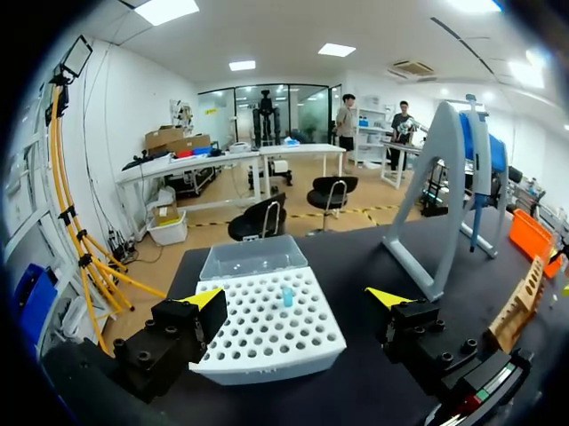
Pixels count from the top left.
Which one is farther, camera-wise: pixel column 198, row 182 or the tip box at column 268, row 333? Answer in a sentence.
Comparing the tip box at column 268, row 333 and pixel column 198, row 182, the more distant object is pixel column 198, row 182.
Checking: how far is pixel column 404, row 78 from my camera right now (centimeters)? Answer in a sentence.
The estimated depth of pixel column 404, row 78 from the camera is 318.2 centimeters.
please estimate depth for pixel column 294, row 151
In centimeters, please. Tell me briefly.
Pixel column 294, row 151 sits 158.7 centimeters from the camera.
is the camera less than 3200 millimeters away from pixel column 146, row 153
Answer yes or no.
yes
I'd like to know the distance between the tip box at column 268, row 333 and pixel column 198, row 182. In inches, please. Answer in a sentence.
Taking depth into account, the tip box at column 268, row 333 and pixel column 198, row 182 are 119.5 inches apart.
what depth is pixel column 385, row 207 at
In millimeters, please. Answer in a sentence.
In this image, the depth of pixel column 385, row 207 is roughly 2259 millimeters.
